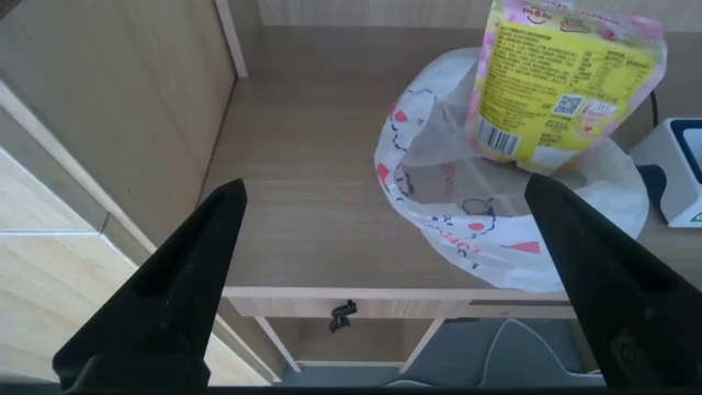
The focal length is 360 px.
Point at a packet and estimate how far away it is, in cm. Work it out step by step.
Position in the image: (572, 65)
Edges: (477, 71), (638, 105)
Apparent size = √((638 − 477)² + (105 − 71)²) = 165 px
Physical size ≈ 16.3 cm
Distance = focal length × physical size / apparent size = 360 × 16.3 / 165 = 35.6 cm
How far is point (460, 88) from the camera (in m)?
0.445
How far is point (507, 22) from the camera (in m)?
0.354
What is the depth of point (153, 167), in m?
0.322
